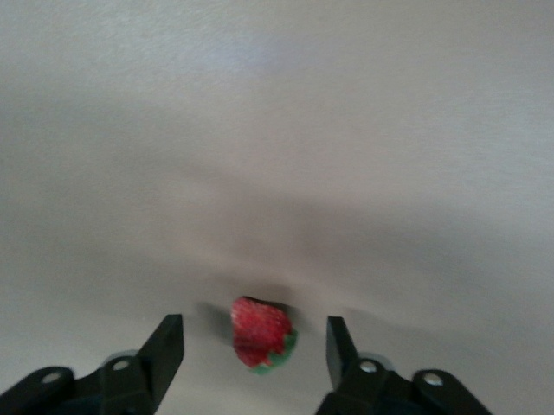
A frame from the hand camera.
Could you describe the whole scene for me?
A red strawberry with a green leafy end lies on a plain, pale grey surface. Two black gripper fingers reach in from the bottom corners, one on either side of it. Soft shadows fall across the surface, and nothing else is lying on it.
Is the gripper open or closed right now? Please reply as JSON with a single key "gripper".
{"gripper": "open"}
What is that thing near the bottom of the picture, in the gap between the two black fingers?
A red strawberry with green leaves
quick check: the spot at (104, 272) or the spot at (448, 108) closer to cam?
spot at (448, 108)
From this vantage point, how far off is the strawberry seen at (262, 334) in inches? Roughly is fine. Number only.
6
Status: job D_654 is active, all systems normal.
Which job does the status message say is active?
The active job is D_654.
